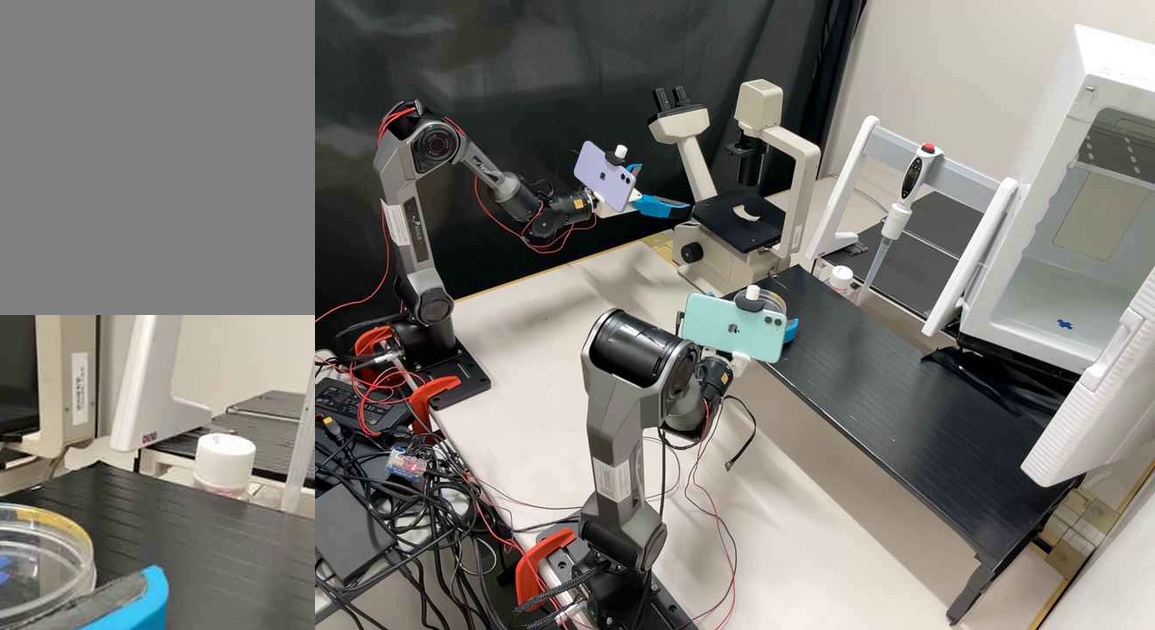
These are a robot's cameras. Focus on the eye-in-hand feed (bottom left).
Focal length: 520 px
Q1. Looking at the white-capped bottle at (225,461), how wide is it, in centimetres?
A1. About 4.1 cm.

